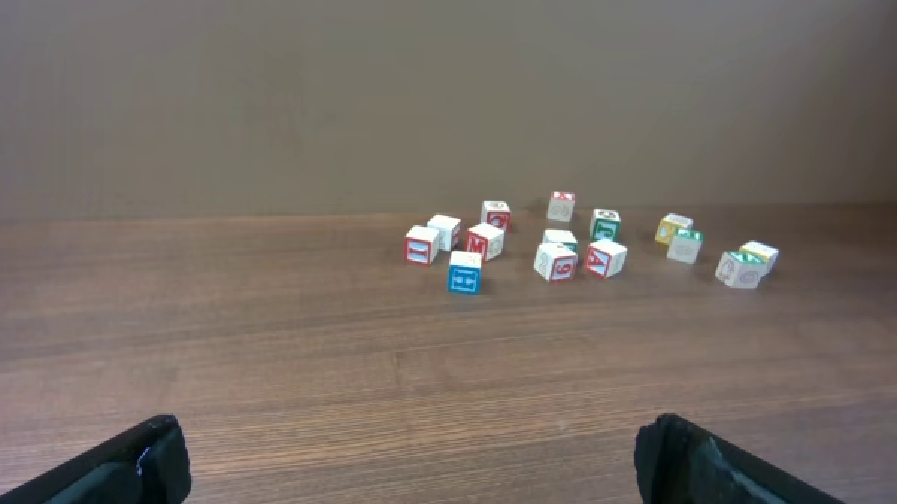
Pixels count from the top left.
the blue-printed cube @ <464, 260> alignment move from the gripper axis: 42 millimetres right and 126 millimetres down.
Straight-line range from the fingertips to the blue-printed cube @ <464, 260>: 378 millimetres.
